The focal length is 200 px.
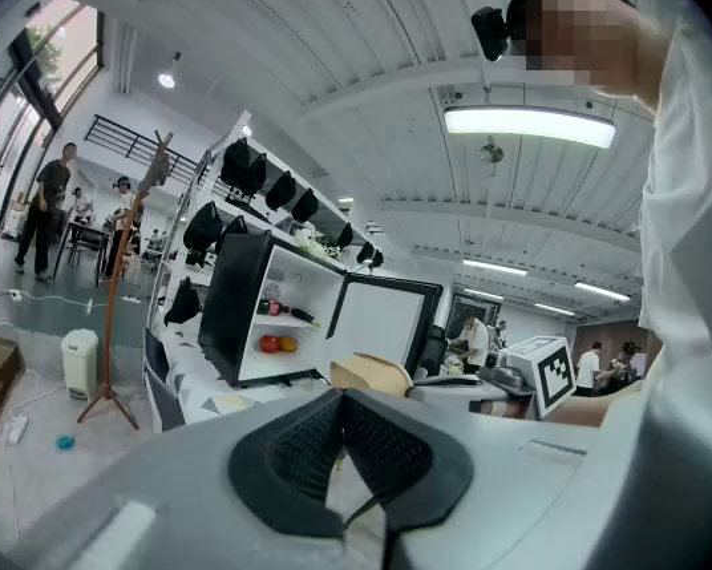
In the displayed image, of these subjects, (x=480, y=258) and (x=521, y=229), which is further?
(x=480, y=258)

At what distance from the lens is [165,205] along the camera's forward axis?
367.7cm

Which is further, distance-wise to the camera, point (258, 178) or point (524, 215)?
point (524, 215)

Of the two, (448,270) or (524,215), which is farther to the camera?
(448,270)

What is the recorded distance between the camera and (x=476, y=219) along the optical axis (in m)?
2.823

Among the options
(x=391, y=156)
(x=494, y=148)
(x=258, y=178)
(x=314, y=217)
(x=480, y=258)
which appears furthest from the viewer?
(x=480, y=258)

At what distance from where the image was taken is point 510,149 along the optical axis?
1.514 m

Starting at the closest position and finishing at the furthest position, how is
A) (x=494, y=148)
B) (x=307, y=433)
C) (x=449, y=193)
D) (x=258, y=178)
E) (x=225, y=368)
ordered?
(x=307, y=433), (x=225, y=368), (x=258, y=178), (x=494, y=148), (x=449, y=193)

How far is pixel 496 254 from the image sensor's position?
3924 millimetres

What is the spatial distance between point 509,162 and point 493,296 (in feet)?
11.955

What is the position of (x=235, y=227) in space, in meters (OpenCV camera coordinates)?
(-0.661, -0.323, 0.984)

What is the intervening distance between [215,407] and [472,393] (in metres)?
0.585

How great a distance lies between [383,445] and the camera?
0.222ft

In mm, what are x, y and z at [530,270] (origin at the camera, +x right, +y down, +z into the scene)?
(3812, -345, 3640)

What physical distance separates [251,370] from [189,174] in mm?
5617

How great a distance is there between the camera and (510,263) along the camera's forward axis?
12.719 feet

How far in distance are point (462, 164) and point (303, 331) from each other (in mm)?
2479

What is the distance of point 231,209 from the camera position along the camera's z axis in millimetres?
978

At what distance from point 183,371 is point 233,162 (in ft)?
3.280

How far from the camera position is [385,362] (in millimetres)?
242

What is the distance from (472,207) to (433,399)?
3284 millimetres

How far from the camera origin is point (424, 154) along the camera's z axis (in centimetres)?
210.4

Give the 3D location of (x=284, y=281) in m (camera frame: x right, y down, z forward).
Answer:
(-0.312, -0.019, 0.849)
